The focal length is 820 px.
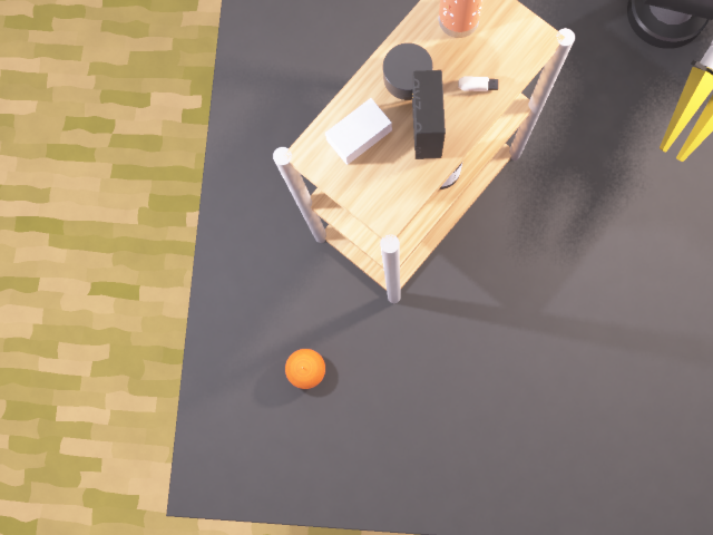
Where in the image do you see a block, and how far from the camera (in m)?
[359,130], 0.891 m

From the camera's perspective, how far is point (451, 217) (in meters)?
1.326

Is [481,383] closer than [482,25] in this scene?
No

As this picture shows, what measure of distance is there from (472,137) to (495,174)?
1.426 ft

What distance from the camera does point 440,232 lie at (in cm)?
132.3

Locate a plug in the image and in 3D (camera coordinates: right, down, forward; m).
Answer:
[478, 84], at (0.137, -0.205, 0.911)

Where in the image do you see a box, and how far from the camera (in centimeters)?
(428, 114), 82.7 centimeters

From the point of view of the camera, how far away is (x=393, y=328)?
1317 millimetres

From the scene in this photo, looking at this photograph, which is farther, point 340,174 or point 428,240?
point 428,240

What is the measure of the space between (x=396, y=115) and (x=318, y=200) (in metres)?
0.241

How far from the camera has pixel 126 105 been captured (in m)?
2.206

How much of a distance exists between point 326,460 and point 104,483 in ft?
3.199

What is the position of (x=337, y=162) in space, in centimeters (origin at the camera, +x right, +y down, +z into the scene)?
(-2.2, -11.8, 91.5)

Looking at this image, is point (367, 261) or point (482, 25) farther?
point (367, 261)

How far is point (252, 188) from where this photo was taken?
1370mm

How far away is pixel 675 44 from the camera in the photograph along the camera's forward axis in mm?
1349

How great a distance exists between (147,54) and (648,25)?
138.4 centimetres

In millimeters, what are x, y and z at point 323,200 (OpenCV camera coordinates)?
(-45, -93, 1126)

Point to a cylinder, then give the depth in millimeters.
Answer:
(403, 68), 897 millimeters

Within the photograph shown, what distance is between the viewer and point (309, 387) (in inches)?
50.04

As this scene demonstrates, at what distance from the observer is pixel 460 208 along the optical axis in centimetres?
132.8
